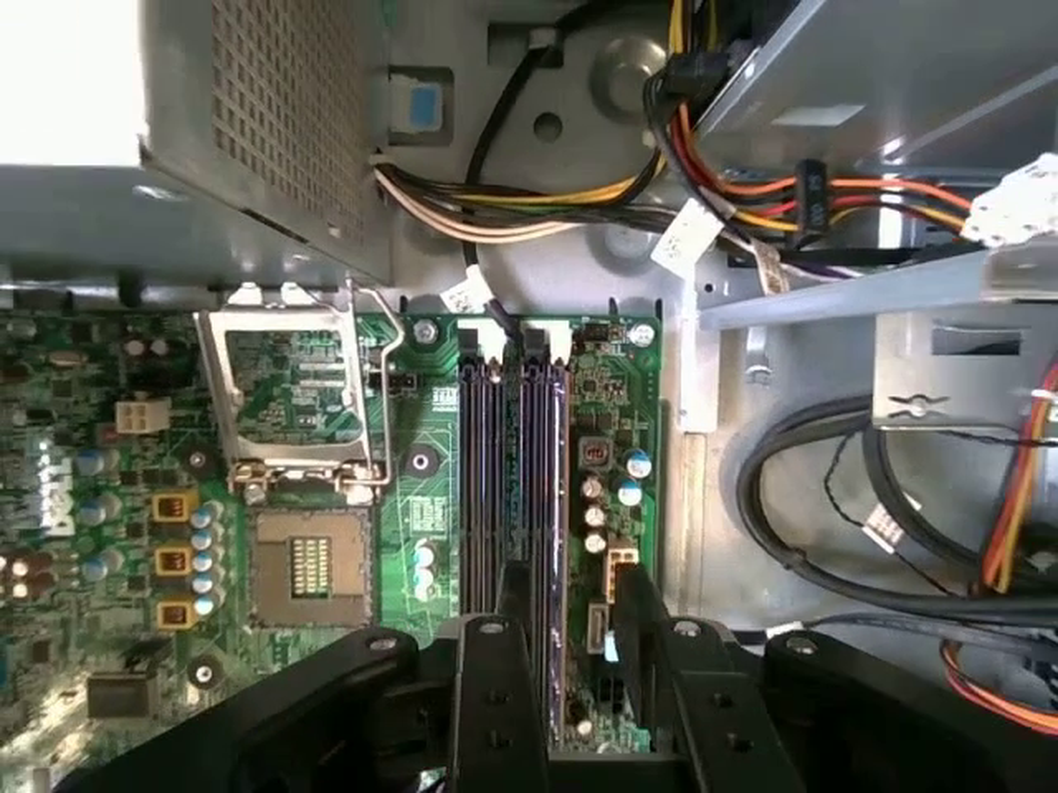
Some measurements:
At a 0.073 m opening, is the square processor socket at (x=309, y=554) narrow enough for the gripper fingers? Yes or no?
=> Yes.
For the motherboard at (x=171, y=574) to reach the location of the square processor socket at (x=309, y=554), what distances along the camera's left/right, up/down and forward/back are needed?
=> 0.044 m right / 0.005 m up / 0.007 m forward.
